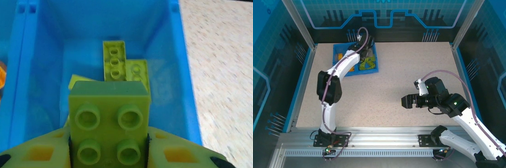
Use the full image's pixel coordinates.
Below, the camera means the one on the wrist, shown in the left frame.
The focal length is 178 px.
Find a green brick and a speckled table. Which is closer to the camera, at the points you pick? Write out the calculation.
Green brick: at (109, 115), depth ≈ 7.2 cm
Speckled table: at (221, 53), depth ≈ 28.9 cm
Compare the depths: 7.2 < 28.9
Closer to the camera: green brick
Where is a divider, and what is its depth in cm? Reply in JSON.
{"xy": [17, 67], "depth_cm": 15.6}
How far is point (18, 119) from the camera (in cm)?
14.3
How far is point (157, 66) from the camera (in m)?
0.22
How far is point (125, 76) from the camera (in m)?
0.26
